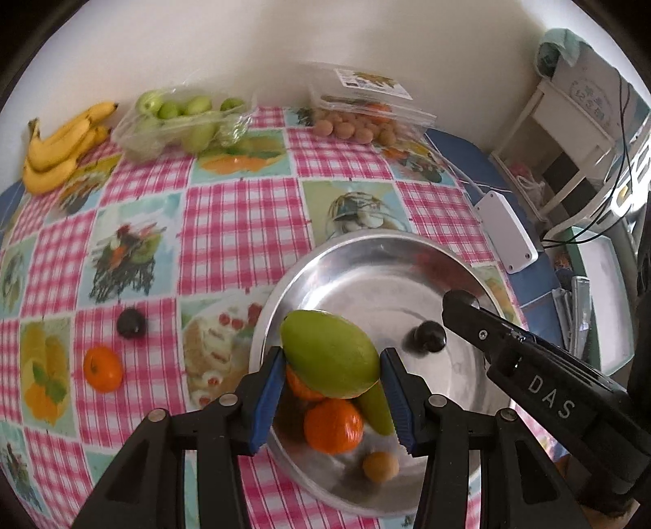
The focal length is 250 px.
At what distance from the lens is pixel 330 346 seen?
0.103 meters

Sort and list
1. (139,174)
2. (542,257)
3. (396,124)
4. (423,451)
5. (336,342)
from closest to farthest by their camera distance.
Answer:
(423,451)
(336,342)
(139,174)
(396,124)
(542,257)

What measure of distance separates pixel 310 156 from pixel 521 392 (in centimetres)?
29.6

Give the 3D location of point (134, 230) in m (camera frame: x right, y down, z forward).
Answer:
(-0.192, -0.056, 0.186)

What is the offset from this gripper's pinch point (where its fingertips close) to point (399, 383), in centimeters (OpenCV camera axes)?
(2.6, 0.1, -4.5)

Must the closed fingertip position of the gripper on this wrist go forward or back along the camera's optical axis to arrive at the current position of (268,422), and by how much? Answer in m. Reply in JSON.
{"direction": "back", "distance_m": 0.053}

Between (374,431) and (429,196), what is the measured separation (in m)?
0.277

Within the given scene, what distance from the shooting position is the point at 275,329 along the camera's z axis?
16.0 centimetres

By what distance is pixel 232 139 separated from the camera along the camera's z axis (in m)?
0.234

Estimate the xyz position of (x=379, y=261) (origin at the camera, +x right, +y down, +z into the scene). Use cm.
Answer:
(4.4, -2.2, 21.6)

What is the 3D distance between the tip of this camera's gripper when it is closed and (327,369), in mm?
28

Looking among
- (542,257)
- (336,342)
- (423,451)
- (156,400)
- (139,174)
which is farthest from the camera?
(542,257)

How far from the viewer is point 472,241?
0.280 metres

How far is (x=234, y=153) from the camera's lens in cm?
25.2

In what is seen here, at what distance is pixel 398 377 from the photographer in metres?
0.089

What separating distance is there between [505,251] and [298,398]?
308mm

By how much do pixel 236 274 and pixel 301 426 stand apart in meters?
0.128

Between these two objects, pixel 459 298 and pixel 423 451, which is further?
pixel 459 298

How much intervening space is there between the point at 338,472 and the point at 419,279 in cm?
18.0

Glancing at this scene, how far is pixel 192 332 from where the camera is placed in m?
0.167

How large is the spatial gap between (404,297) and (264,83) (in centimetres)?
36.9

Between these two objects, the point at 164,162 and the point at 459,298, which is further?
the point at 164,162

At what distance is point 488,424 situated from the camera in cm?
6.3

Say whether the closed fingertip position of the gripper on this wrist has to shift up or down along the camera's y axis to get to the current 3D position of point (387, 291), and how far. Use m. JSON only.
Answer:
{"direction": "up", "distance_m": 0.030}

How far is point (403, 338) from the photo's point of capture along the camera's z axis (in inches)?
8.06

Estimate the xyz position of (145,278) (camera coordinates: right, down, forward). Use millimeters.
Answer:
(-159, -7, 173)

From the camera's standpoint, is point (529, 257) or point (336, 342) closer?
point (336, 342)
